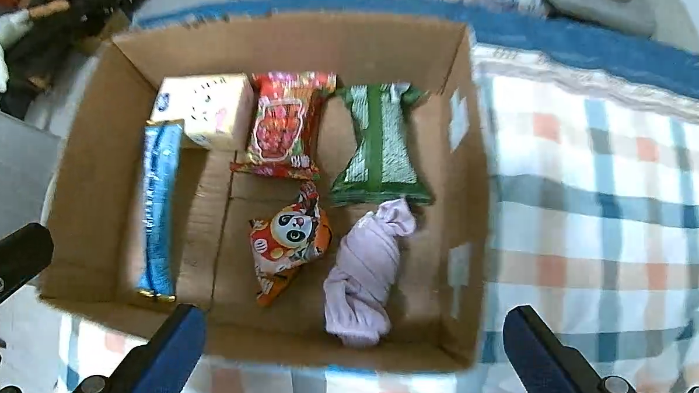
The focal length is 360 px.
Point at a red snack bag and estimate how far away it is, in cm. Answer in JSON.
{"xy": [286, 130], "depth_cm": 31.3}
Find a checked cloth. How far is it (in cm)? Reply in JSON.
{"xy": [619, 217], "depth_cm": 29.7}
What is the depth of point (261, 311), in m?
0.297
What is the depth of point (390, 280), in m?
0.265
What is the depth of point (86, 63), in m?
1.335
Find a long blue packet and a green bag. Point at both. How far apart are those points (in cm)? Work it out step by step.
Long blue packet: at (158, 206), depth ≈ 28.6 cm
Green bag: at (383, 147), depth ≈ 27.8 cm
Difference across the image ≈ 20.0 cm
Depth difference = 28.6 - 27.8 = 0.8 cm
Straight-line distance = √(difference across the image² + depth difference²) = √(20.0² + 0.8²) = 20.0 cm
